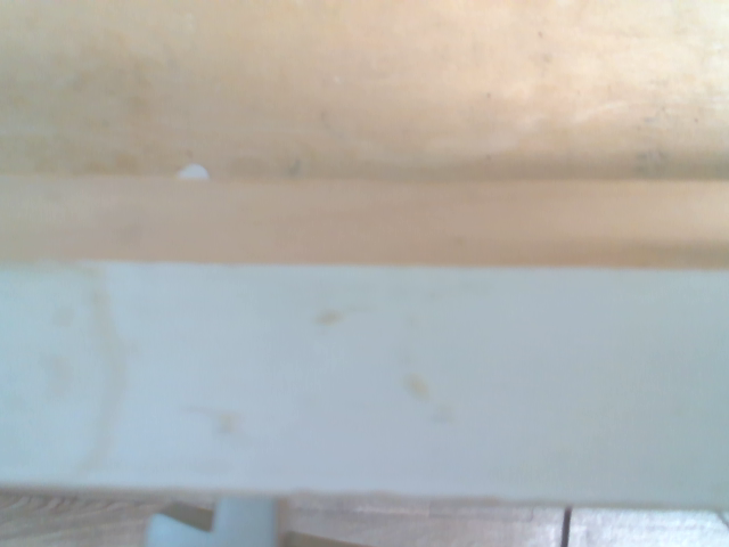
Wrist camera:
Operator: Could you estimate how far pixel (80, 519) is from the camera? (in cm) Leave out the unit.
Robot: 88.5
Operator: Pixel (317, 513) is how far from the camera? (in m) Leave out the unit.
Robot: 0.868
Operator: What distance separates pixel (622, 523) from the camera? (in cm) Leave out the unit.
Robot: 85.2
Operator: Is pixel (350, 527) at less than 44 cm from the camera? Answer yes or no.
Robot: no
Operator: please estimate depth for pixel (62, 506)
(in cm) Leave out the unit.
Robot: 88.9
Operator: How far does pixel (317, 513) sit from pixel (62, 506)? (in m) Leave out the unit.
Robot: 0.327
